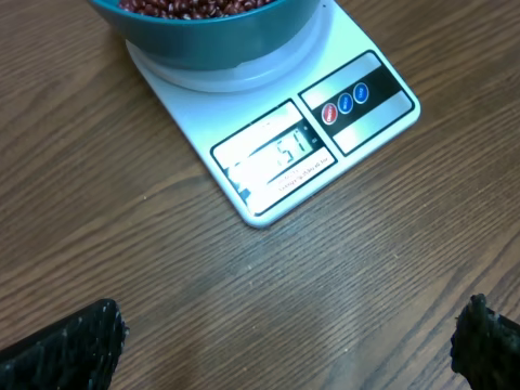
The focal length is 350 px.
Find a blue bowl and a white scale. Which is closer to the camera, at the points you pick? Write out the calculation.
Blue bowl: pixel (209, 43), depth ~ 18.3 cm
White scale: pixel (284, 118), depth ~ 24.3 cm
Compare the depths: 18.3 < 24.3
Answer: blue bowl
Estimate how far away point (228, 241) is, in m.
0.24
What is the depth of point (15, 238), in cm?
23.2
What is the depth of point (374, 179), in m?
0.25
